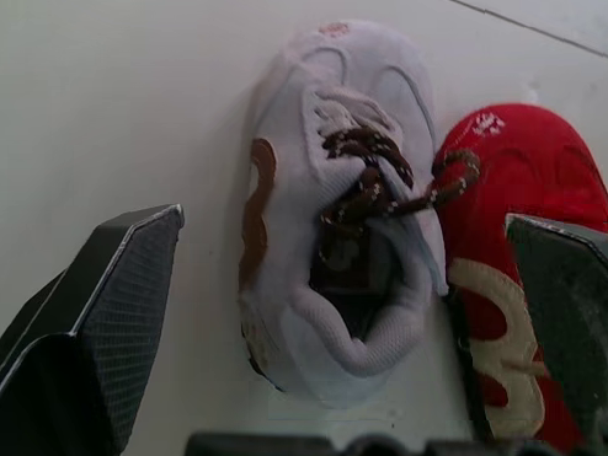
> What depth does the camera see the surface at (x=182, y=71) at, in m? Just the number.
0.206
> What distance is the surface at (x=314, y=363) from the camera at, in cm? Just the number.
12.2
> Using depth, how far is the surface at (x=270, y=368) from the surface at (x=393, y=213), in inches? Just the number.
2.2
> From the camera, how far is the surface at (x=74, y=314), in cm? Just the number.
6.1
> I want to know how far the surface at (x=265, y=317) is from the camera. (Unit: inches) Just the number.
5.0
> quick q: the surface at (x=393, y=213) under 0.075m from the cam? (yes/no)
no
